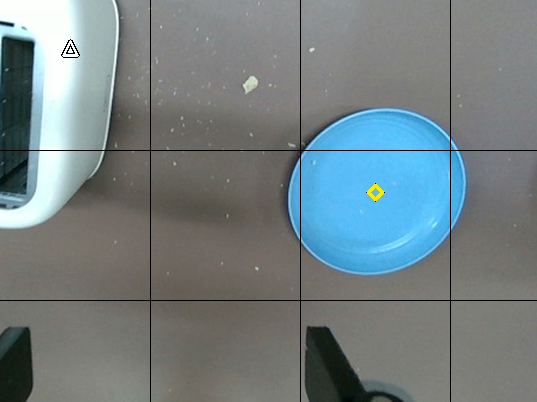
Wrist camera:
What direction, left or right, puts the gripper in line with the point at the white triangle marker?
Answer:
Left for the point at the white triangle marker.
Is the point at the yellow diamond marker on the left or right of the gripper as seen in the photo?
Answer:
Right.
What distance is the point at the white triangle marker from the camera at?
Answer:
It's roughly 0.349 metres from the lens.
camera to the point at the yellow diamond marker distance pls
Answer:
The point at the yellow diamond marker sits about 0.537 metres away.
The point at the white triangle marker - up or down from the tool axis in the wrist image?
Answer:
In the picture, up.
